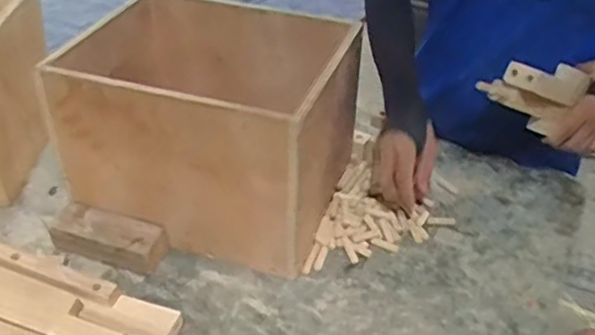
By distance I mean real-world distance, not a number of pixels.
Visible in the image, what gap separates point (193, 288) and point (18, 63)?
0.422 meters

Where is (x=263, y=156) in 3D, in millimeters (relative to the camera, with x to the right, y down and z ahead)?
(-36, -11, 652)

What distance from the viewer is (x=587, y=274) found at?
0.843m

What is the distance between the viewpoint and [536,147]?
35.48 inches

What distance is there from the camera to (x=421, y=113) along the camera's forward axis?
829 mm

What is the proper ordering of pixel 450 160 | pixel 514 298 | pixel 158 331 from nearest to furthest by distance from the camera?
1. pixel 158 331
2. pixel 514 298
3. pixel 450 160

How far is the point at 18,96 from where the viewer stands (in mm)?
887

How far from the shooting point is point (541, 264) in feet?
2.632

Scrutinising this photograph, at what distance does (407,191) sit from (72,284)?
0.424 metres

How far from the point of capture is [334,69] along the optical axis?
0.727 meters

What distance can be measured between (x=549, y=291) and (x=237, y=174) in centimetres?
42.4

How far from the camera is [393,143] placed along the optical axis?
782 mm

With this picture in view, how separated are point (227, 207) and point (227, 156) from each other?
7.9cm

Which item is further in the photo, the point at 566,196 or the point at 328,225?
the point at 566,196

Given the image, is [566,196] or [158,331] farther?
[566,196]

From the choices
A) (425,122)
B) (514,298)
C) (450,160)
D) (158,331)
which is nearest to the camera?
(158,331)

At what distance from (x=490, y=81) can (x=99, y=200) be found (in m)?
0.543

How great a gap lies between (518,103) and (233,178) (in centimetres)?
39.3

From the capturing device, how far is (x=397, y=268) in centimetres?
78.3

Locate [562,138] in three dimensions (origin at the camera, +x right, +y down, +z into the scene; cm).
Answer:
(37.5, -4.0, 86.6)

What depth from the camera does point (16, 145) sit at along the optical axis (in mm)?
890

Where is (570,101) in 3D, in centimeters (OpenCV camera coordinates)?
(37.9, -9.1, 85.0)

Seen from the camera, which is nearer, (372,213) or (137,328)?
(137,328)
